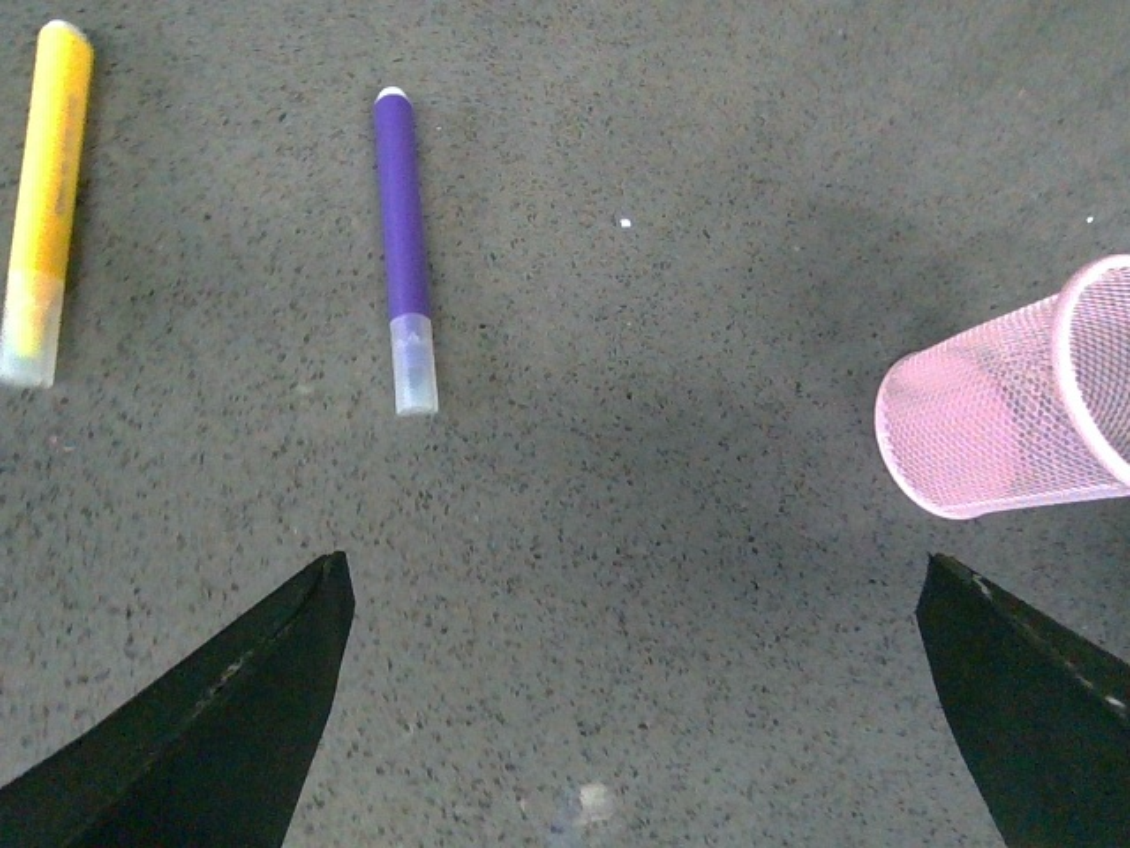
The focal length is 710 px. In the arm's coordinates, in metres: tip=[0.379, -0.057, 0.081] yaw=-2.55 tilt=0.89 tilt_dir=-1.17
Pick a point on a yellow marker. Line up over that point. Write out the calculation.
Yellow marker: pixel (64, 53)
Going straight down, the gripper lands at: (476, 639)
Gap right in the image ~ -0.159 m
Gap up in the image ~ 0.190 m
Image right, in the arm's axes = (cos(yaw), sin(yaw)) = (cos(-2.55), sin(-2.55)) = (-0.830, -0.558)
Image up, in the arm's axes = (-sin(yaw), cos(yaw)) = (0.558, -0.830)
Move = gap right * image right + gap up * image up = -0.159 * (-0.830, -0.558) + 0.190 * (0.558, -0.830) = (0.238, -0.069) m
Target = tip + move = (0.379, -0.057) + (0.238, -0.069) = (0.617, -0.126) m
Length of the move = sqrt(0.238**2 + (-0.069)**2) = 0.248 m
Lined up before moving (within 0.02 m)? 0.248 >= 0.02, so no
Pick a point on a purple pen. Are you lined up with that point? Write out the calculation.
Purple pen: pixel (406, 264)
Going straight down, the gripper lands at: (476, 639)
Gap right in the image ~ -0.036 m
Gap up in the image ~ 0.131 m
Image right, in the arm's axes = (cos(yaw), sin(yaw)) = (cos(-2.55), sin(-2.55)) = (-0.830, -0.558)
Image up, in the arm's axes = (-sin(yaw), cos(yaw)) = (0.558, -0.830)
Move = gap right * image right + gap up * image up = -0.036 * (-0.830, -0.558) + 0.131 * (0.558, -0.830) = (0.103, -0.089) m
Target = tip + move = (0.379, -0.057) + (0.103, -0.089) = (0.482, -0.146) m
Length of the move = sqrt(0.103**2 + (-0.089)**2) = 0.136 m
Lined up (within 0.02 m)? 0.136 >= 0.02, so no
